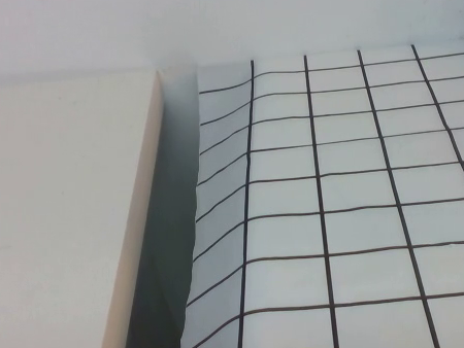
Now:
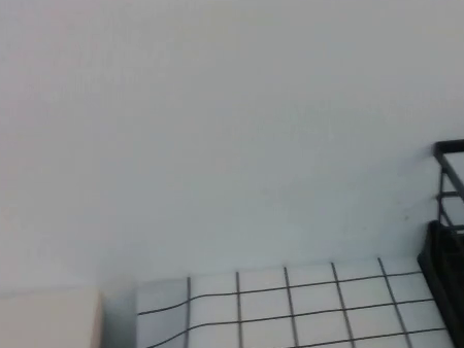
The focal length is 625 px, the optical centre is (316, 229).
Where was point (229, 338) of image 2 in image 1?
[298, 104]
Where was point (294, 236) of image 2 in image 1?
[370, 4]
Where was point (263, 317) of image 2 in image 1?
[335, 89]
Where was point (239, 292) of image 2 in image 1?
[308, 70]
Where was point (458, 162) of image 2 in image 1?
out of view
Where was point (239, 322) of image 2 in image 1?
[309, 93]
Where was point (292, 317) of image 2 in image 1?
[367, 88]
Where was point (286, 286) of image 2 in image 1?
[359, 64]
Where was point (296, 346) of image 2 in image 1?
[373, 110]
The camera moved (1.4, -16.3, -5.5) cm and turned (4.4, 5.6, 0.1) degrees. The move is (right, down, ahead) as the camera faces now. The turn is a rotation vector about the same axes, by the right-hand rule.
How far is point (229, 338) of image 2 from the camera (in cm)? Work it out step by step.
Same point in image 1: (298, 104)
Lens distortion: small
Corrected for the turn = (298, 104) rotated by (-4.4, -5.6, -0.1) degrees = (237, 153)
Shift in y = 153 − 338 = -185 px
Pixels from centre = 153 − 229 = -76 px
Depth = (focal length × move down − pixels from centre × move ahead) / shift = (625 × (-16.3) − (-76) × (-5.5)) / (-185) = (-10187.5 − 418) / (-185) = -10605.5 / (-185) = 57.3 cm
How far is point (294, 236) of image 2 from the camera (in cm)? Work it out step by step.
Same point in image 1: (370, 4)
Lens distortion: small
Corrected for the turn = (370, 4) rotated by (-4.4, -5.6, -0.1) degrees = (308, 58)
Shift in y = 58 − 236 = -178 px
Pixels from centre = 58 − 229 = -171 px
Depth = (focal length × move down − pixels from centre × move ahead) / shift = (625 × (-16.3) − (-171) × (-5.5)) / (-178) = (-10187.5 − 940.5) / (-178) = -11128 / (-178) = 62.5 cm
